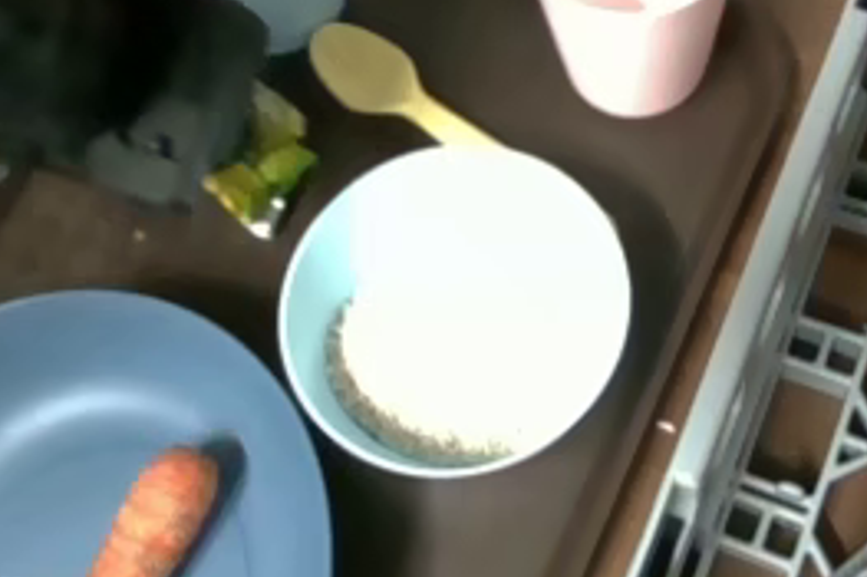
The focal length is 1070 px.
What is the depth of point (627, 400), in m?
0.391
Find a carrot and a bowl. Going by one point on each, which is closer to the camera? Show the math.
Carrot: at (159, 519), depth ≈ 36.4 cm
Bowl: at (469, 239), depth ≈ 40.3 cm
Compare the depths: 36.4 < 40.3
Closer: carrot
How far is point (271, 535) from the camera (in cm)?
37.3
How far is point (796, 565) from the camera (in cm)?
34.7
